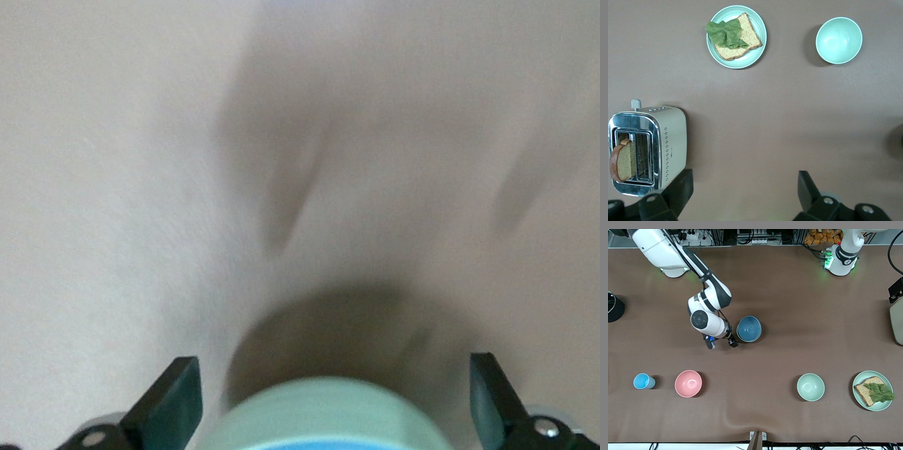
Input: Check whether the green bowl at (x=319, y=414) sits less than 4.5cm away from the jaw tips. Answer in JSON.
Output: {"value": true}
